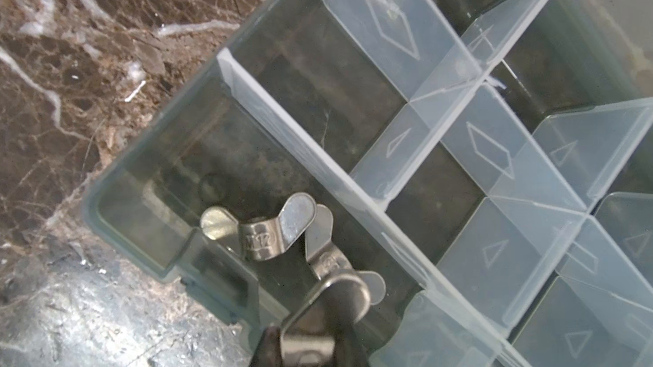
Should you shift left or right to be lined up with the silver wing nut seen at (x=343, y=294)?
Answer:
right
